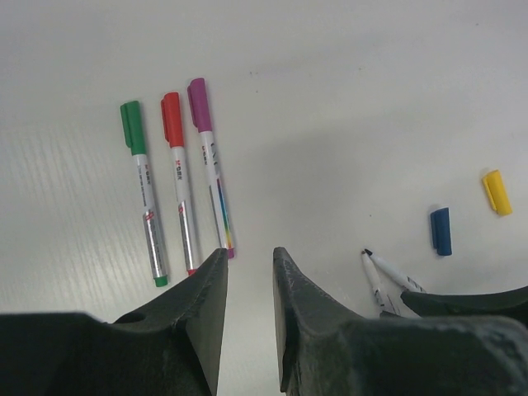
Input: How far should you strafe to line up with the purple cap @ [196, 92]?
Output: 4.6 cm left.
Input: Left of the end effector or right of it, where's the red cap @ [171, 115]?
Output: Left.
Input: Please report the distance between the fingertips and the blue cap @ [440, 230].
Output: ~20.6 cm.
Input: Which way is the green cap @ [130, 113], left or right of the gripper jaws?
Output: Left.
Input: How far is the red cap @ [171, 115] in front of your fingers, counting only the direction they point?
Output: ~13.0 cm.
